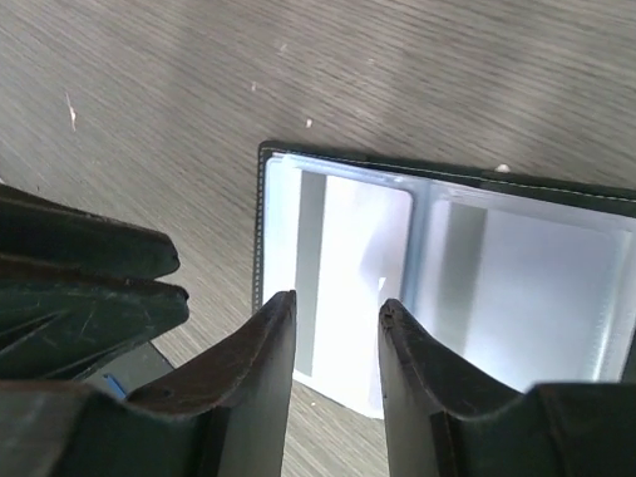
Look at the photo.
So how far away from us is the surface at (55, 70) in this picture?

0.323 m

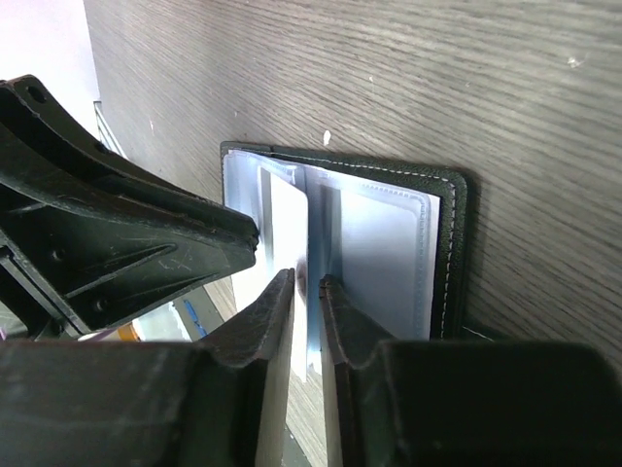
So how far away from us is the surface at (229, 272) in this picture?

0.176 m

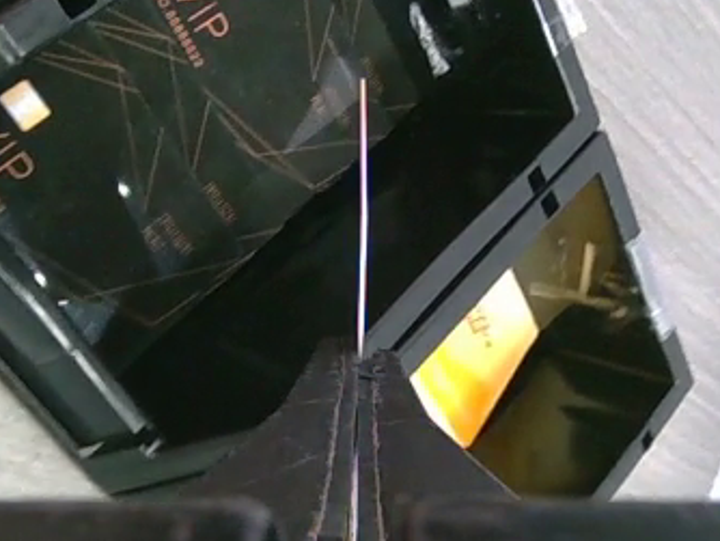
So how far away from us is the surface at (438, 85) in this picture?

0.294 m

